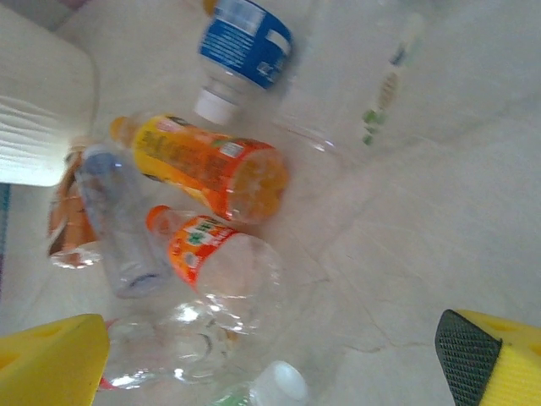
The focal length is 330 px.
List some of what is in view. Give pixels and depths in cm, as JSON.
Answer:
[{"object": "orange-capped bottle", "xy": [216, 255], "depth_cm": 23.2}, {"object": "blue-labelled bottle", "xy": [244, 39], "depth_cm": 23.5}]

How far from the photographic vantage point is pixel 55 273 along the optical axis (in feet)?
1.547

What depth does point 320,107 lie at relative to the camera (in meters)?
0.192

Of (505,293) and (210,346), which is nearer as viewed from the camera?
(505,293)

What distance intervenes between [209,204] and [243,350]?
125 millimetres

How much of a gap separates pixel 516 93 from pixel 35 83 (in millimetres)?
474

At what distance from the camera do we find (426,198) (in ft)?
0.675

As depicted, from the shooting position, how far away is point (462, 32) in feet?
0.672

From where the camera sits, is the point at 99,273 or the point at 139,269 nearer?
the point at 139,269

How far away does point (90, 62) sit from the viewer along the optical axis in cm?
47.5

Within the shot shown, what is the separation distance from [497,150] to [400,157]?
0.174ft

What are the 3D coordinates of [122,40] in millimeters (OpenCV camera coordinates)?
(-192, -219, 441)

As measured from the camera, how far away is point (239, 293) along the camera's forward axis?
0.217 metres

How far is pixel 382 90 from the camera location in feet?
0.623

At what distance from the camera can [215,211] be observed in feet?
0.768

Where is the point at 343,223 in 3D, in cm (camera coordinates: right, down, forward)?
(5.4, 1.4, 23.5)

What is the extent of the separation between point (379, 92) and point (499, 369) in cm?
15.5

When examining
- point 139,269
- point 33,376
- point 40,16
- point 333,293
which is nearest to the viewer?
point 33,376
